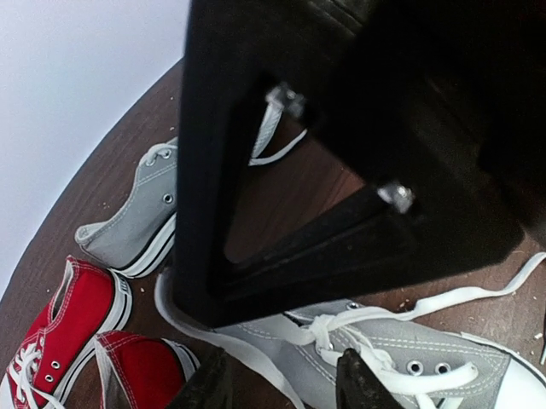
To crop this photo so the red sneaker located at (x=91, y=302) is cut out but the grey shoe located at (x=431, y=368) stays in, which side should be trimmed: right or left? left
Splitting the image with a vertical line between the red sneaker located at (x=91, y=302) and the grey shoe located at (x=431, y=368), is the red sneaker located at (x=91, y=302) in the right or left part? left
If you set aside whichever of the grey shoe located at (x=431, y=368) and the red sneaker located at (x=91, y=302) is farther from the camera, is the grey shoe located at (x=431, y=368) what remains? yes
